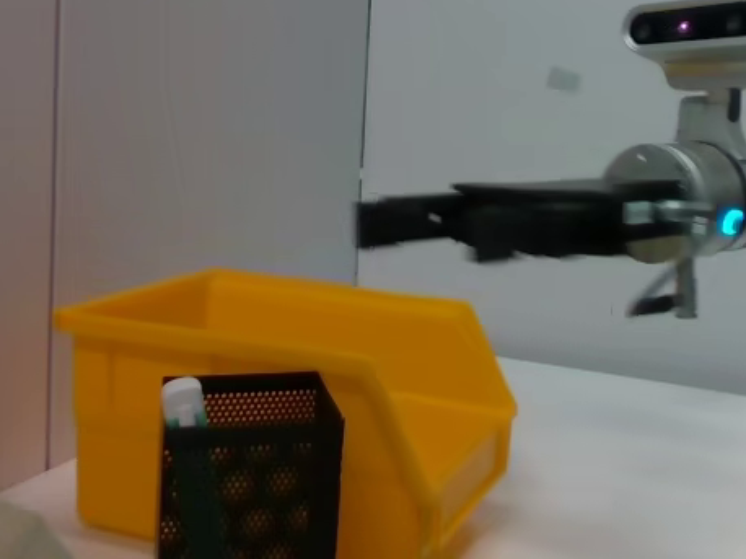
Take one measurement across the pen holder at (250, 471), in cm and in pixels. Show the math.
Actual size ≈ 7.1 cm
Edges: (160, 465), (341, 465)
Apparent size = 341 - 160 = 181 px
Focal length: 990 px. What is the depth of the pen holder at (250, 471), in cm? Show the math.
Depth = focal length · actual size / apparent size = 990 · 7.1 / 181 = 38.8 cm
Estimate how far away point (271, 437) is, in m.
0.405
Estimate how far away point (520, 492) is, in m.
0.626
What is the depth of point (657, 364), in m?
0.917
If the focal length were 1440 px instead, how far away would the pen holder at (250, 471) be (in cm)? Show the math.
Depth = focal length · actual size / apparent size = 1440 · 7.1 / 181 = 56.5 cm
